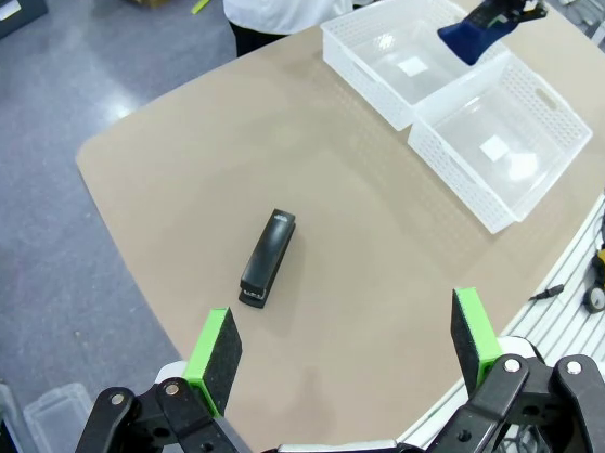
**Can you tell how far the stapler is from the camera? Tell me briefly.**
Looks like 443 mm.

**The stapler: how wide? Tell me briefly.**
34 mm, roughly.

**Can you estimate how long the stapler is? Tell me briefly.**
About 119 mm, I think.

